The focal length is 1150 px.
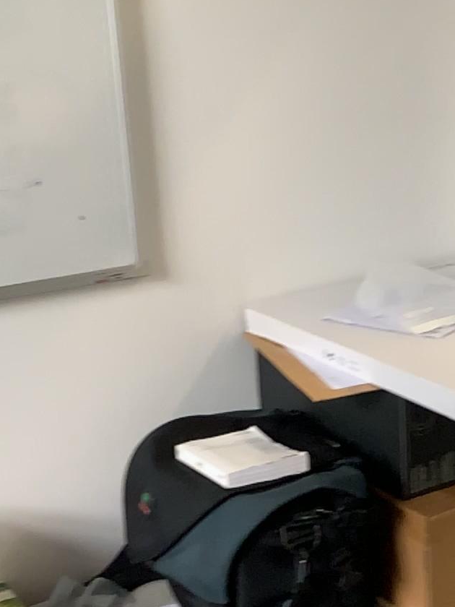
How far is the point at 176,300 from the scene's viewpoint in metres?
1.77

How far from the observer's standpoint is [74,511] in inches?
68.9

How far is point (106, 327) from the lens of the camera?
1718 millimetres

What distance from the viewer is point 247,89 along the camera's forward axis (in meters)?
1.77

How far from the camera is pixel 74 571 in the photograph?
5.74 feet

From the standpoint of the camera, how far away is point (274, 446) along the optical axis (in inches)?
61.3

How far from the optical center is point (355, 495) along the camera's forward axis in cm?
149

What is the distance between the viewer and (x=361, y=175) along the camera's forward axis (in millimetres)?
1899

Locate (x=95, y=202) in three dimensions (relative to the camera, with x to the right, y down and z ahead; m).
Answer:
(-0.18, -0.14, 1.65)

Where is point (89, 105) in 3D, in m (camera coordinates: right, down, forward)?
(-0.19, -0.27, 1.62)

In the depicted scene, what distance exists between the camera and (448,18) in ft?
6.32
